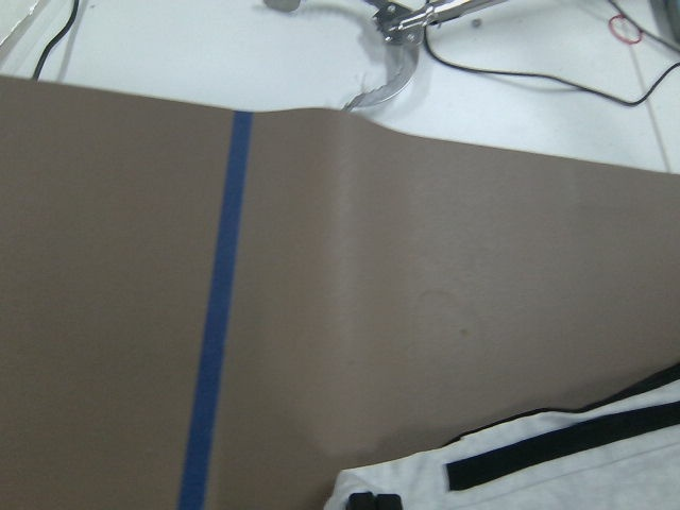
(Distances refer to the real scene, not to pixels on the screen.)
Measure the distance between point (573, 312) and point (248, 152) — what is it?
195 mm

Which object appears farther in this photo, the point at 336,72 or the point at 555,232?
the point at 336,72

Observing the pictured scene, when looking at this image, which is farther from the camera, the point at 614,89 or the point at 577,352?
the point at 614,89

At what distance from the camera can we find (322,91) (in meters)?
0.432

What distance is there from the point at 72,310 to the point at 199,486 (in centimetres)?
9.2

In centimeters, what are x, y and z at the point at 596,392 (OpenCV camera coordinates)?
(13.1, 6.9, 25.2)

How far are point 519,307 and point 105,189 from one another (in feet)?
0.714

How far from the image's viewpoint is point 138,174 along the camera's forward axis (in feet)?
0.805

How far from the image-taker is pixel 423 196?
27.7 centimetres

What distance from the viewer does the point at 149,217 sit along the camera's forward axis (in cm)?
23.8

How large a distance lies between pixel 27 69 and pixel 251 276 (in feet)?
0.941

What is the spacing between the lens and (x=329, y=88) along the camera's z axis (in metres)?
0.435

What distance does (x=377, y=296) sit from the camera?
0.246 meters

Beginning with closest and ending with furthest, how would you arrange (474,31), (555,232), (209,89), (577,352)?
(577,352) → (555,232) → (209,89) → (474,31)

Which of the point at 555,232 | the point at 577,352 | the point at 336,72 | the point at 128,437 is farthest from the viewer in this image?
the point at 336,72

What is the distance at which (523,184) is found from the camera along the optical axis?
0.971 ft

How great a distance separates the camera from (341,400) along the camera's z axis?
0.222 meters

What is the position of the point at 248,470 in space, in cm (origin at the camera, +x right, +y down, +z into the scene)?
(-3.8, 8.7, 20.3)

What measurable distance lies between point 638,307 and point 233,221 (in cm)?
22.9

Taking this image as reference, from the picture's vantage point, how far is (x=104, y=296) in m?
0.218

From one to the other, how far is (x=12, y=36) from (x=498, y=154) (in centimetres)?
38.2

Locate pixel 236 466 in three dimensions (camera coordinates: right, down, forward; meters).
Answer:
(-0.043, 0.086, 0.202)
